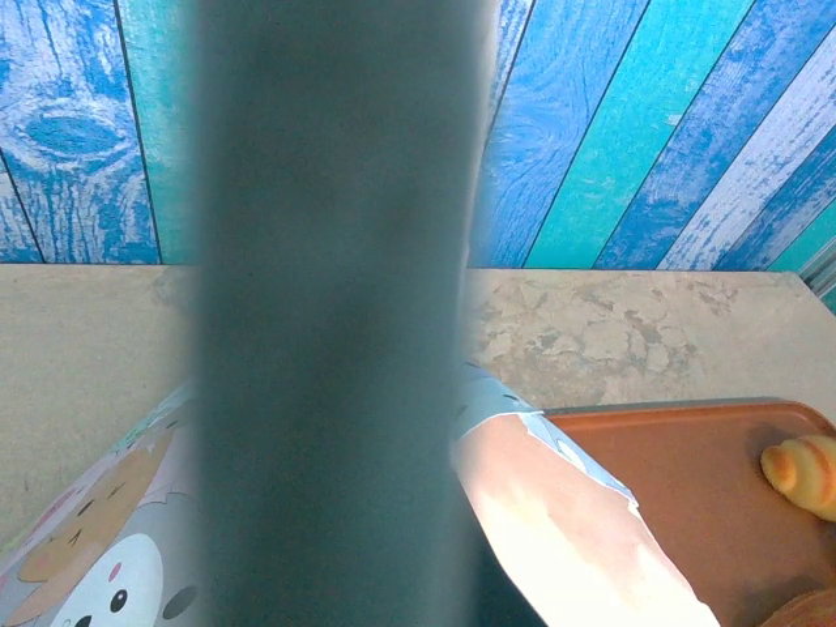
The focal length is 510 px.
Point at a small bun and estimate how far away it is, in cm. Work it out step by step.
Location: (803, 470)
Opposite edges: (798, 438), (798, 506)
Span in the image = 506 - 438 = 68 px
Real span: about 5.7 cm
Distance = focal length * real span / span in the image = 510 * 5.7 / 68 = 42.8 cm
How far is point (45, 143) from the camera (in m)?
0.375
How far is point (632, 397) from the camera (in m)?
0.479
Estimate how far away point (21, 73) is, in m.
0.340
